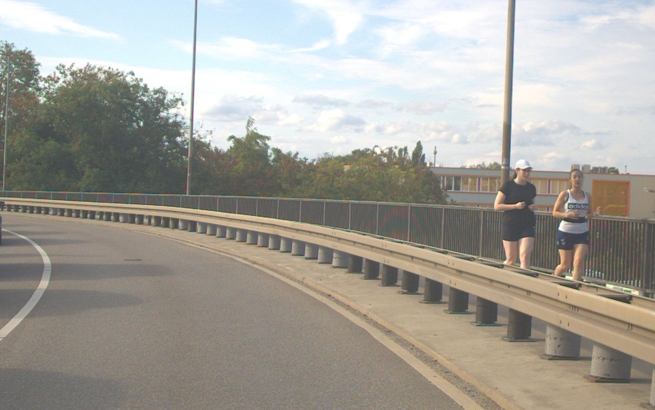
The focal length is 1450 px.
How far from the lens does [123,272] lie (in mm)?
23759

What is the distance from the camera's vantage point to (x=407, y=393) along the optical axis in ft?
34.2

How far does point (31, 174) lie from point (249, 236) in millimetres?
46396

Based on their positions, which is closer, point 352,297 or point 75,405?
point 75,405

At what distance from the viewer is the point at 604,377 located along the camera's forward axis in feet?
34.0

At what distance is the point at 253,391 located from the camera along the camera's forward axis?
34.5 ft

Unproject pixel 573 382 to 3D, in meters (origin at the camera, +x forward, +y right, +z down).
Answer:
(10.41, 1.76, 1.26)

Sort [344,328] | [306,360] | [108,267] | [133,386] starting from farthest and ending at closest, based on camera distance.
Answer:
1. [108,267]
2. [344,328]
3. [306,360]
4. [133,386]

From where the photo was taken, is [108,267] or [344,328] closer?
[344,328]

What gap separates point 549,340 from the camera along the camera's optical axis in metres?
13.1

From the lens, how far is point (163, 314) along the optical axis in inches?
641

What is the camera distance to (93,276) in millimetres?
22596

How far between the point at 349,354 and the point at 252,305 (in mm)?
5102

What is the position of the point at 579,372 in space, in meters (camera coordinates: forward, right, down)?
(11.05, 1.92, 1.26)

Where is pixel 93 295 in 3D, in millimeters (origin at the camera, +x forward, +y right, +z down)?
(19048, -3087, 1191)

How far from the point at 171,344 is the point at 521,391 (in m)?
4.18

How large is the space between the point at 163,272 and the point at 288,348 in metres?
10.6

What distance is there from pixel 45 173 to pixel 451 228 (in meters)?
54.9

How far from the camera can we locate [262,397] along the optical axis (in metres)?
10.2

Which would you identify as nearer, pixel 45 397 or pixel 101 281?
pixel 45 397

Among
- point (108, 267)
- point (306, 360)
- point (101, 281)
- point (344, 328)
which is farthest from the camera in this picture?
point (108, 267)

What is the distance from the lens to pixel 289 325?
15398mm

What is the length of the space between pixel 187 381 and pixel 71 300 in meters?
7.37
